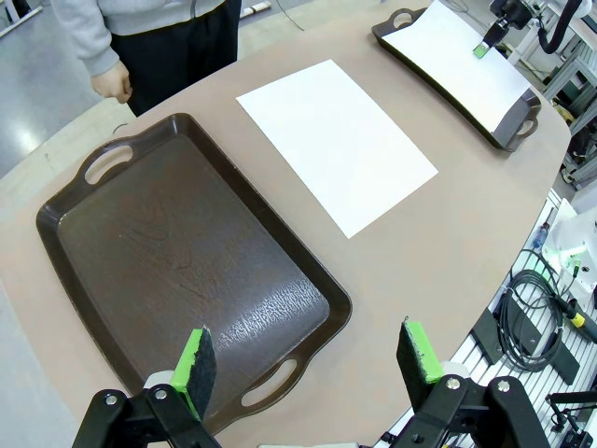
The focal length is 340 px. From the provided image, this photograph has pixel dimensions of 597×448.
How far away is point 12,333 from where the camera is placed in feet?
3.024

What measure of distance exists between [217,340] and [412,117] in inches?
20.92

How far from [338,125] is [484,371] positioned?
479mm

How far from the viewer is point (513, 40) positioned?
80.20 inches

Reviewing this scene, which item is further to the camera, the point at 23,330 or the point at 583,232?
the point at 583,232

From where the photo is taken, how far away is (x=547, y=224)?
56.6cm

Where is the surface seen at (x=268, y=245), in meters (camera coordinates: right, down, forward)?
(-0.030, 0.019, 0.442)

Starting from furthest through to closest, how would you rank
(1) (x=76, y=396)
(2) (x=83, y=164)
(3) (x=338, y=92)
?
(3) (x=338, y=92)
(2) (x=83, y=164)
(1) (x=76, y=396)

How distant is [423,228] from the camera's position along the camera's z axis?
1.705ft

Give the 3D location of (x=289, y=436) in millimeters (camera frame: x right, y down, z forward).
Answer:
(-2, 255, 369)

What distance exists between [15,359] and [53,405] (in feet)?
0.755

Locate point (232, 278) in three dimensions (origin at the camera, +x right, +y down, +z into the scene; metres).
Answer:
(-0.074, 0.060, 0.424)

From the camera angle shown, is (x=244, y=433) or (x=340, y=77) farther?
(x=340, y=77)

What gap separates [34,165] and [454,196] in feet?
5.079

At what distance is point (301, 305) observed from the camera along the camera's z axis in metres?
0.423

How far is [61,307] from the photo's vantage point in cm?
36.7

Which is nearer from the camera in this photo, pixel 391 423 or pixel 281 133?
pixel 391 423

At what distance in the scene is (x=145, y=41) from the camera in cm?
54.4

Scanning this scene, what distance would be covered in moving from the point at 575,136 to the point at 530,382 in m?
1.997

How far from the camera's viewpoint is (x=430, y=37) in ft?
2.067

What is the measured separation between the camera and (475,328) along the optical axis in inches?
18.25

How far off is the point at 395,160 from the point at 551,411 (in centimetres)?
58.0

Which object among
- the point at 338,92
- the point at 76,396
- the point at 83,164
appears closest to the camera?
the point at 76,396
